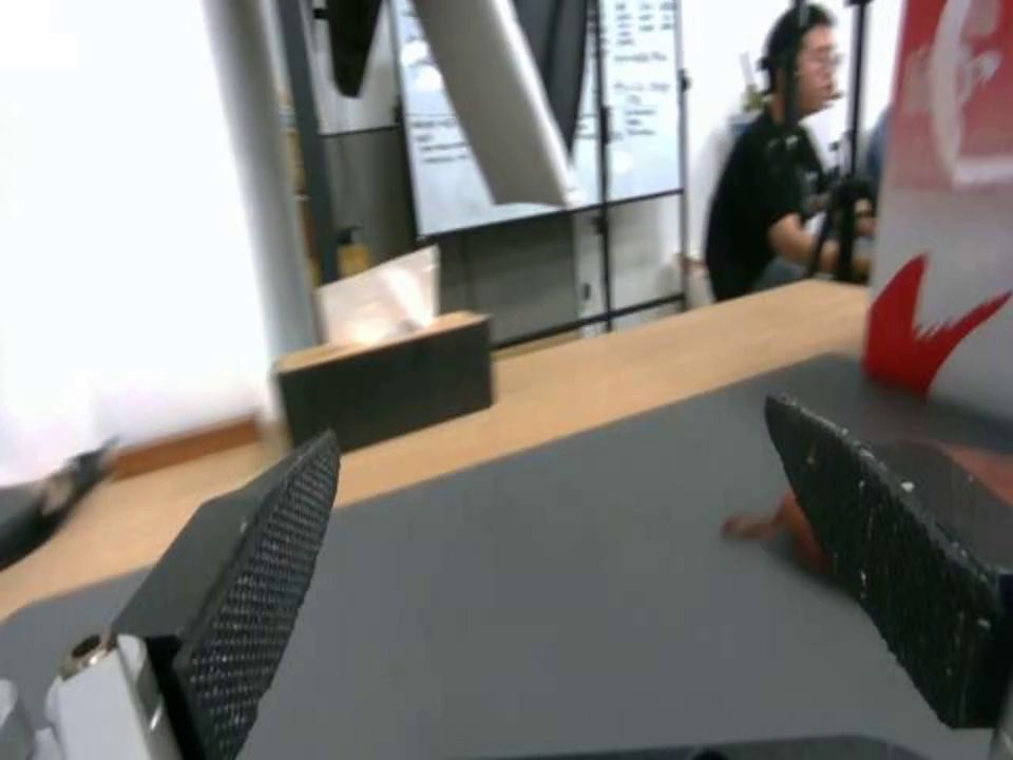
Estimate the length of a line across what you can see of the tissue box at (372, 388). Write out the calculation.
True size ≈ 20.8 cm
Edge pixels: (284, 411), (492, 359)
Apparent size = sqrt((492 - 284)^2 + (411 - 359)^2) = 214 px
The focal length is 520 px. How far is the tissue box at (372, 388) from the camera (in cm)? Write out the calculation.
Depth = focal length * true size / apparent size = 520 * 20.8 / 214 = 50.5 cm
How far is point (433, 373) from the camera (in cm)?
53.1
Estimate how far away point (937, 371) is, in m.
0.424
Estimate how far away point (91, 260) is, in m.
0.554
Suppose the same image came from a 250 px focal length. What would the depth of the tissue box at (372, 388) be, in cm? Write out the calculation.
Depth = focal length * true size / apparent size = 250 * 20.8 / 214 = 24.3 cm
